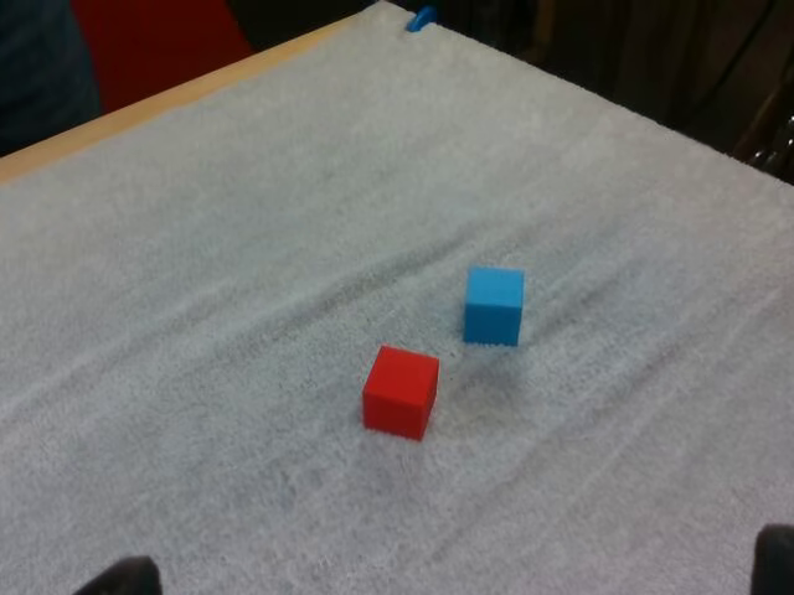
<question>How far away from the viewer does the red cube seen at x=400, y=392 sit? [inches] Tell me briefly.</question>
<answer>The red cube seen at x=400, y=392 sits 17.8in from the camera.</answer>
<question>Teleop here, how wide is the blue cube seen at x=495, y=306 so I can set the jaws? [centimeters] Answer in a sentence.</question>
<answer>Side to side, the width of the blue cube seen at x=495, y=306 is about 3.9cm.</answer>
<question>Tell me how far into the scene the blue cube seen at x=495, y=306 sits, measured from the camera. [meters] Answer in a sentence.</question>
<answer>Relative to the camera, the blue cube seen at x=495, y=306 sits at a depth of 0.506m.</answer>
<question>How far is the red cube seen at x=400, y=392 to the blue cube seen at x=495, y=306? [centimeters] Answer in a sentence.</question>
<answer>A string stretched from the red cube seen at x=400, y=392 to the blue cube seen at x=495, y=306 would measure 9.8cm.</answer>
